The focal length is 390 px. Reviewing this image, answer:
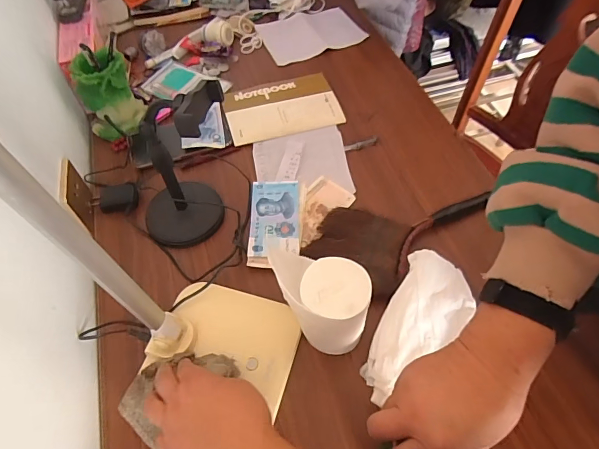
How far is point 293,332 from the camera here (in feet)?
1.554

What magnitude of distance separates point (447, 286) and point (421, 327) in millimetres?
66

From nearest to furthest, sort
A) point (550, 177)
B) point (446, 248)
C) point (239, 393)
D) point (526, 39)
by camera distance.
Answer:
point (550, 177) < point (239, 393) < point (446, 248) < point (526, 39)

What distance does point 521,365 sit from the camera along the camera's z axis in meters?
0.302

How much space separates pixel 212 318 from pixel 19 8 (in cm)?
49.1

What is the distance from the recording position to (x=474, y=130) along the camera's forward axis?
1.619 meters

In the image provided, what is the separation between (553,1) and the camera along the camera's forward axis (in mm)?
1157

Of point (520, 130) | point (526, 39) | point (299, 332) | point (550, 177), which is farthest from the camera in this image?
point (526, 39)

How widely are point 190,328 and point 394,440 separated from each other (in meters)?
0.250

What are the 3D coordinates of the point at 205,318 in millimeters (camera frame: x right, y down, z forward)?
(-113, 113, 474)

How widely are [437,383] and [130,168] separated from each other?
1.755 ft

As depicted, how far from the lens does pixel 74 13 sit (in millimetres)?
697

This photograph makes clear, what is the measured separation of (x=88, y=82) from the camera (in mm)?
584

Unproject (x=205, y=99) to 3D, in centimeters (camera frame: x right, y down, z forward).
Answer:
(-10.2, -13.6, 42.6)

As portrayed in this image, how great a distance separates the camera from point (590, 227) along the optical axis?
0.913ft

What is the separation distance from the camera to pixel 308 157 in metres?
0.628

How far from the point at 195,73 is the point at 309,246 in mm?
451

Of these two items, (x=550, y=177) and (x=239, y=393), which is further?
(x=239, y=393)

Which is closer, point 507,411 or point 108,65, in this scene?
point 507,411

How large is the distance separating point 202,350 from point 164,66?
583 mm

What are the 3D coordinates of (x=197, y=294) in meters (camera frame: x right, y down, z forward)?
(-0.126, 0.087, 0.486)

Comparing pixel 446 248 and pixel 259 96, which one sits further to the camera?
pixel 259 96

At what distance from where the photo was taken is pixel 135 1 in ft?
2.758
